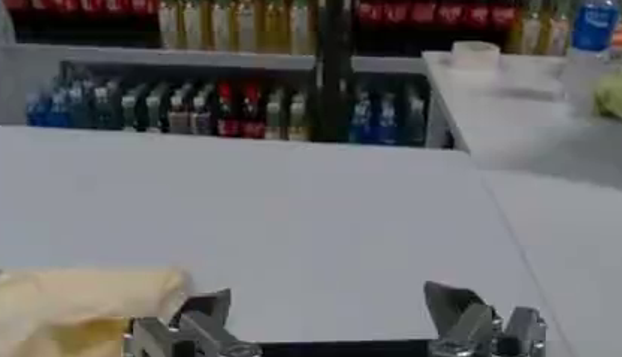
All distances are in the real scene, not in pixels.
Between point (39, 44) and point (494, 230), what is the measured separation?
53.49 inches

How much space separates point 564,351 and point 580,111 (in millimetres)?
607

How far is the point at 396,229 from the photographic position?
495 millimetres

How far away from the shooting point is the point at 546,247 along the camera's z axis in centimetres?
47.2

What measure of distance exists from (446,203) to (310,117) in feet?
3.160

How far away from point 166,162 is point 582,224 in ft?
1.569

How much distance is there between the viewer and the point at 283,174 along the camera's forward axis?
59.3 cm

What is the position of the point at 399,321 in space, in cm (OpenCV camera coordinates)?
(6.9, 11.1, 37.9)

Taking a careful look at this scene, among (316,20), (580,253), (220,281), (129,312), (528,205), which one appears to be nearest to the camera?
(129,312)

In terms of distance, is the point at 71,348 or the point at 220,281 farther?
the point at 220,281

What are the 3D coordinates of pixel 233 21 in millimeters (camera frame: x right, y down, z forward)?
(-208, -423, 1354)

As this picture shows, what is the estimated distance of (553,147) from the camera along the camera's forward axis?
0.694 metres

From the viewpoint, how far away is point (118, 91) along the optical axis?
1.515 meters

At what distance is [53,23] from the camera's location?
4.604 ft

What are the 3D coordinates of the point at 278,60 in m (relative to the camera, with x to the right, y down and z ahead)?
(-0.088, -0.320, 1.362)

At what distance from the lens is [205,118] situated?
1.453 metres

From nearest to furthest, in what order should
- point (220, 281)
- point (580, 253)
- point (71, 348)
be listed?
point (71, 348) → point (220, 281) → point (580, 253)

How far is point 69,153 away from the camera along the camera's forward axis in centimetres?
63.4

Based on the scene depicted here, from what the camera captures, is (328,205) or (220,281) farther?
(328,205)

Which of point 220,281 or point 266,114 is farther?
point 266,114

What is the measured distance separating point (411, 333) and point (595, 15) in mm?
699

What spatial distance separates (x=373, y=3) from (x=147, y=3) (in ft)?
1.990

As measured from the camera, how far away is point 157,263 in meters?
0.436
